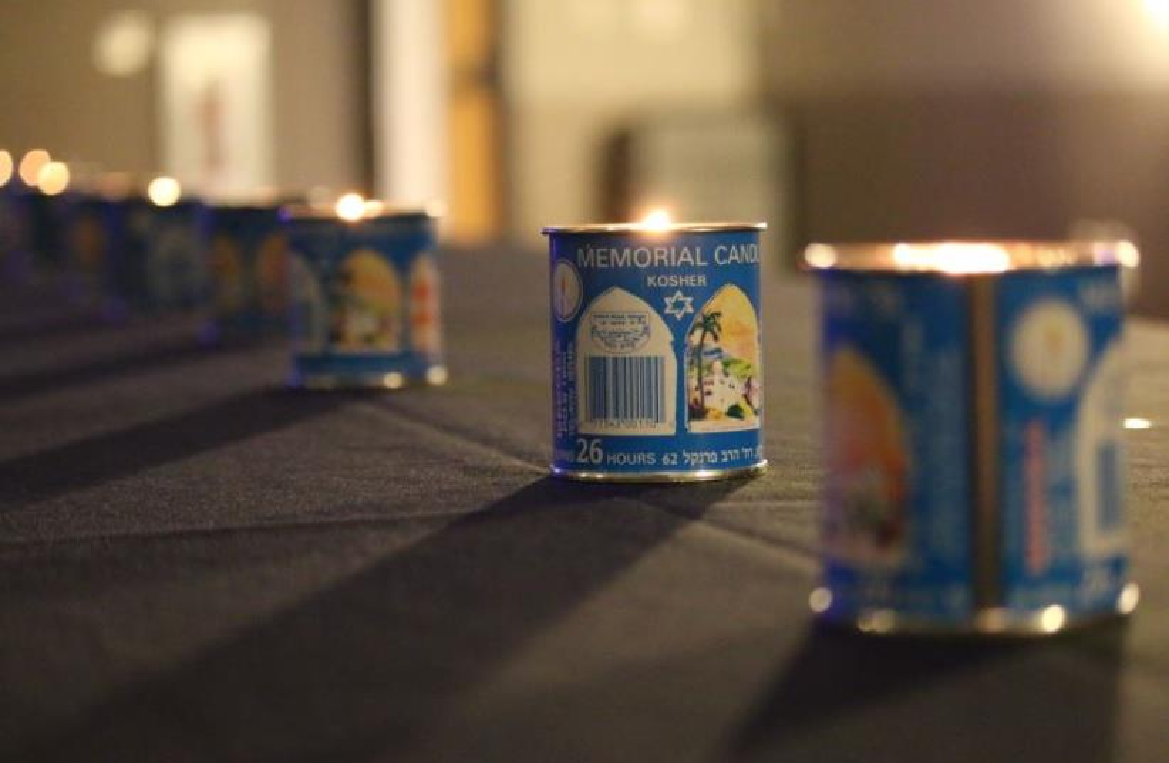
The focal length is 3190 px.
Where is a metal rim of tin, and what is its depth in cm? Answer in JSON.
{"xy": [969, 256], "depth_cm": 55.5}
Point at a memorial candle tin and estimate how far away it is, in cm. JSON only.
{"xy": [973, 438], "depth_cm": 53.1}
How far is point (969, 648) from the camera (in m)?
0.522
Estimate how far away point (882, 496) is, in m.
0.536
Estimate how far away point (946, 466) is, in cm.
53.2
